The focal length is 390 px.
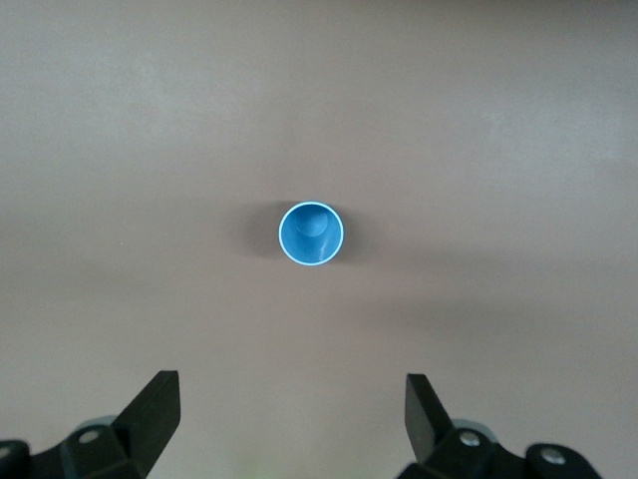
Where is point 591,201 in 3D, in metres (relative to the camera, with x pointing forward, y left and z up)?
(0.570, -0.403, 0.060)

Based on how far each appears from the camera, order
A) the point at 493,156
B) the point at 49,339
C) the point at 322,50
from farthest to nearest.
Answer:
the point at 49,339 > the point at 493,156 > the point at 322,50

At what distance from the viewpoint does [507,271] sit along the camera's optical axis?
59.0 cm

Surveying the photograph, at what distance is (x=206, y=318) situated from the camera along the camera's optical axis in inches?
23.58

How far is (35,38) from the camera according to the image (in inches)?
20.13

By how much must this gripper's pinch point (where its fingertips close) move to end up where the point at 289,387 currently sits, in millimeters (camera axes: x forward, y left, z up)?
(462, 41, -178)

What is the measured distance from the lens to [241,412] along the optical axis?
63.4 cm

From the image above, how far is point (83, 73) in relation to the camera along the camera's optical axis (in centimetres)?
52.1

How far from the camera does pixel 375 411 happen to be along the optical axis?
63.6cm

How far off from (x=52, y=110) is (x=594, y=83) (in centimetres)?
75.7

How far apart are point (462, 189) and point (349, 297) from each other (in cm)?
23.3

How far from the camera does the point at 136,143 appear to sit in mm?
541

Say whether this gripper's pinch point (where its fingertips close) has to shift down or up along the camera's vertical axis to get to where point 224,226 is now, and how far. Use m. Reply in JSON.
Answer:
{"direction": "up", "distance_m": 0.082}

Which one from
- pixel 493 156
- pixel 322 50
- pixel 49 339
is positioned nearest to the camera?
pixel 322 50

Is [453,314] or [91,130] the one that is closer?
[91,130]

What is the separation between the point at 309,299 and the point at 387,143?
25.9cm

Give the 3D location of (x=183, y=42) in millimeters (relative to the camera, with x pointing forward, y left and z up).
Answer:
(515, 185, 267)

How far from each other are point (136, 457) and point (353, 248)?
47.8cm

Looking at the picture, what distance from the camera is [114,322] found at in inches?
23.52

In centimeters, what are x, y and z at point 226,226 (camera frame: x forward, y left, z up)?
(56.9, 14.0, 2.2)

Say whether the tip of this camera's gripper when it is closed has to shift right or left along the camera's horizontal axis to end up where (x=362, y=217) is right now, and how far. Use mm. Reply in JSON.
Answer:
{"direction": "right", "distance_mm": 71}

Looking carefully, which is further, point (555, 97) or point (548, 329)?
point (548, 329)

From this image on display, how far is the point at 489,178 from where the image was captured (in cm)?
56.0

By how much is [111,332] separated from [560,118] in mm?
744

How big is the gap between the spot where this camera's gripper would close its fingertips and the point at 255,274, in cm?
43.1

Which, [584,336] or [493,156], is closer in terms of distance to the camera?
[493,156]

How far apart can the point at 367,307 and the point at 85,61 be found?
0.53m
